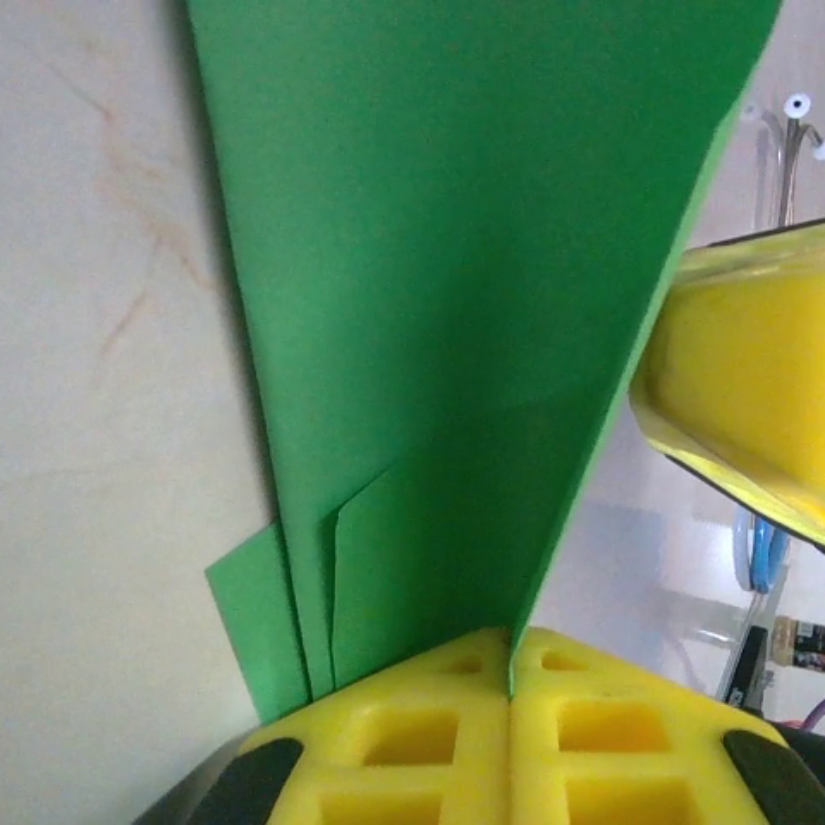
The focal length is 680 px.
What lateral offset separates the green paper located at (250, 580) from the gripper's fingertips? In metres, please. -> Left: 0.026 m.
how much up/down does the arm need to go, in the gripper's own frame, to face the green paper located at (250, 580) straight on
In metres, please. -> Up: 0.029 m.
